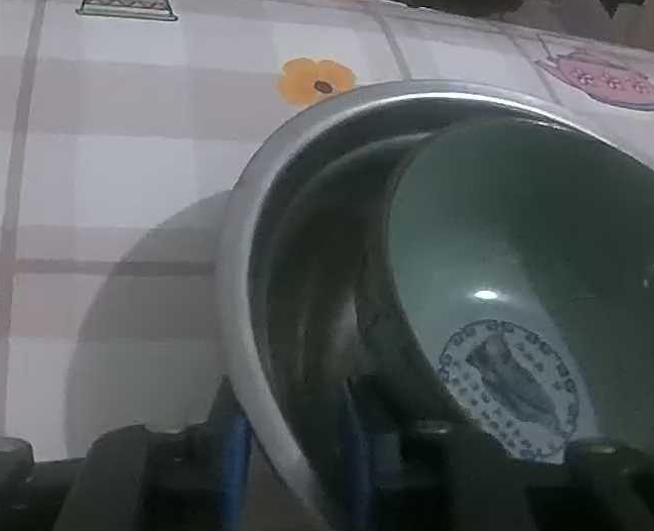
Which is nearest the camera out of pixel x=205, y=70 and pixel x=486, y=177? Use a full sentence. -> From the camera's viewpoint, the closer of pixel x=205, y=70 and pixel x=486, y=177 is pixel x=486, y=177.
What distance is pixel x=207, y=115 from the camera at? Tell me briefly. -> The scene depth at pixel x=207, y=115 is 252 mm.
Nearer to camera: pixel x=204, y=56, or pixel x=235, y=210? Use a full sentence. -> Of pixel x=204, y=56 and pixel x=235, y=210, nearest the camera position is pixel x=235, y=210.
